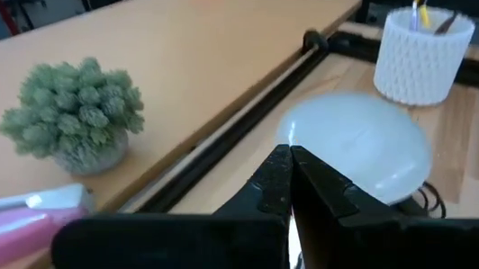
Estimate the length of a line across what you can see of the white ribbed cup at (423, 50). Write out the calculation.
Real span ≈ 16.0 cm
Endpoints: (410, 104), (434, 8)
Span in the image = √((434 − 410)² + (104 − 8)²) = 99 px
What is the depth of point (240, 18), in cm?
83.4
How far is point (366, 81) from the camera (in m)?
0.528
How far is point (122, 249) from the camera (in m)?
0.035
